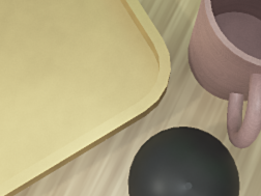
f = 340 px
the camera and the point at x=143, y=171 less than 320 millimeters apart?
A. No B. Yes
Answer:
B.
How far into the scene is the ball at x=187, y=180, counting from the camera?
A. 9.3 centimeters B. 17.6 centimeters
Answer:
B.
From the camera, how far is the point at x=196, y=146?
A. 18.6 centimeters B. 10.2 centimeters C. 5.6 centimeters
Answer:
A.
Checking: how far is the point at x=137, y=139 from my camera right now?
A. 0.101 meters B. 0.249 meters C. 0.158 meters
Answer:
B.
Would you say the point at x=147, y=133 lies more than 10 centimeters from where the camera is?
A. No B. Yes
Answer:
B.
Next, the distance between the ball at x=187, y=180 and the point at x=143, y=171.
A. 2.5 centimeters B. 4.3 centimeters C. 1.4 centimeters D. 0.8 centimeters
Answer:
A.
